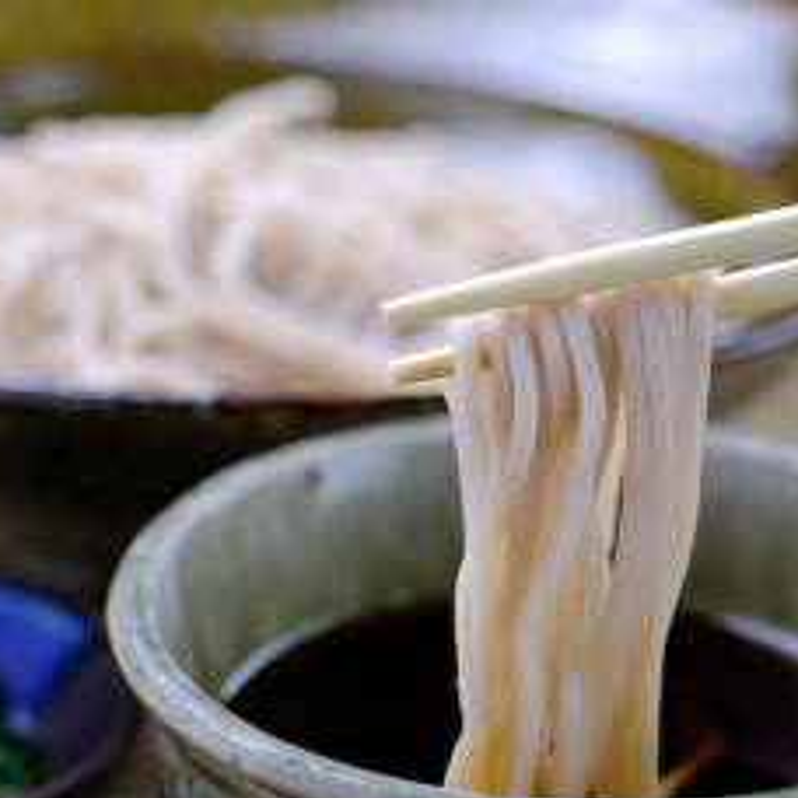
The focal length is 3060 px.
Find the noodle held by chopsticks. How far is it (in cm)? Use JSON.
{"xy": [572, 537], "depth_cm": 35.8}
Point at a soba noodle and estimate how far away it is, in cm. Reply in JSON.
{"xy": [187, 246], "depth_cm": 54.4}
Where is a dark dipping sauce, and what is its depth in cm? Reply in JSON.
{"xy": [708, 701], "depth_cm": 40.9}
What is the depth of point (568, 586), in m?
0.36
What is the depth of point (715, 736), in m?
0.41
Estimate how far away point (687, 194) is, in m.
0.60
